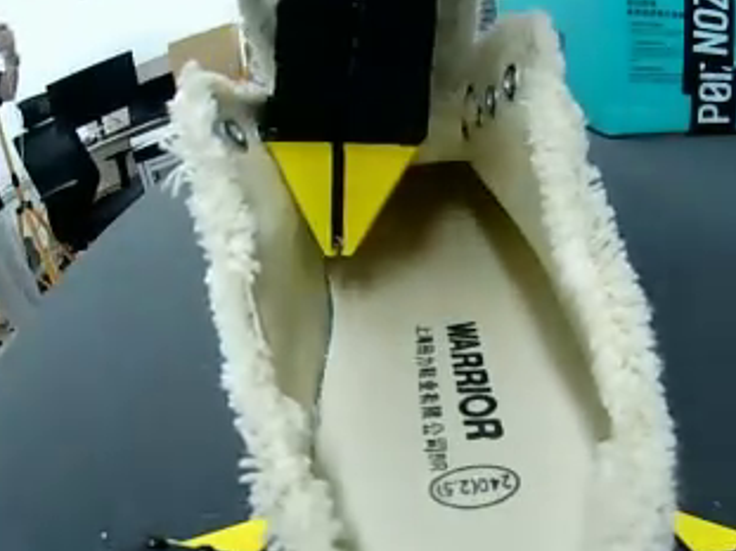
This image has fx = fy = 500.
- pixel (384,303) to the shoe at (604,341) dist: 3 inches.
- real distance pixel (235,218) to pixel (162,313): 7 inches.
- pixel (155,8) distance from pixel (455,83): 137 inches.
